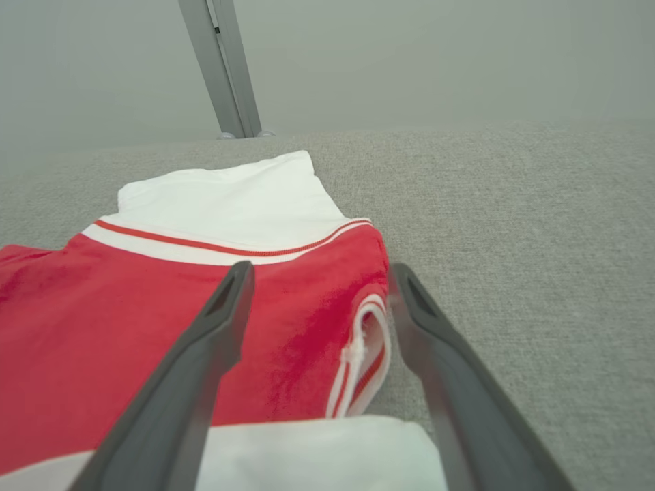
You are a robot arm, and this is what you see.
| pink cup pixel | pink cup not visible |
